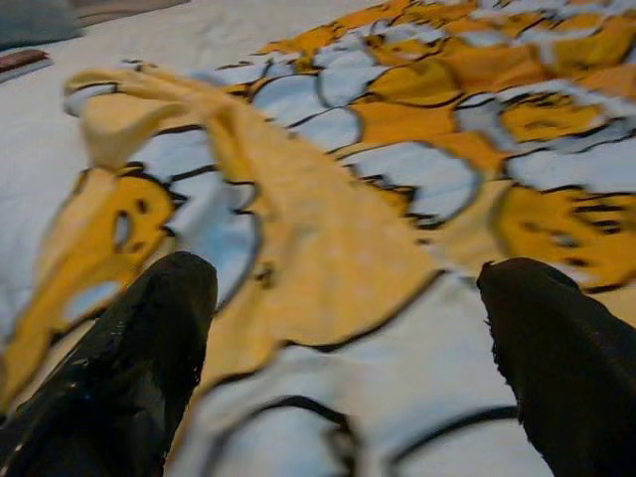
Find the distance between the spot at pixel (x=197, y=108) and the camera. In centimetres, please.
Approximately 36.9 centimetres.
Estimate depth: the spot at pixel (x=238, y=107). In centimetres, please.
40.7 centimetres or so.
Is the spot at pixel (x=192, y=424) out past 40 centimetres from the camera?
no
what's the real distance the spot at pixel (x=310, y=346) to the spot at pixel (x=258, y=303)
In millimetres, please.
Around 54 millimetres.
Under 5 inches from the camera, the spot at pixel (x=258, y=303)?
no
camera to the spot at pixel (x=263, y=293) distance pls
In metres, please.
It's 0.274 metres away.
